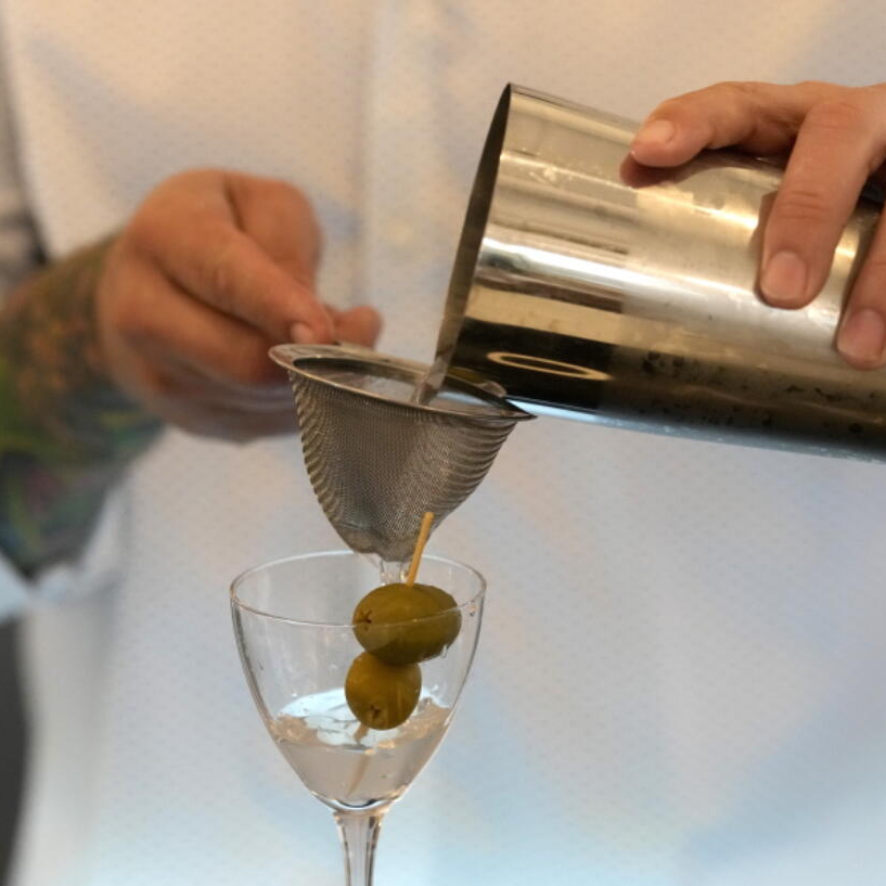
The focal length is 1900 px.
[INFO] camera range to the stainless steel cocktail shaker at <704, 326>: 48.5 cm
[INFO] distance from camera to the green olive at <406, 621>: 51.1 cm
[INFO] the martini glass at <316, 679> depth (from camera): 53.3 cm
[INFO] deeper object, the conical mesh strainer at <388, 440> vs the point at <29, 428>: the point at <29, 428>
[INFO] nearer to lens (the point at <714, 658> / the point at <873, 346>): the point at <873, 346>
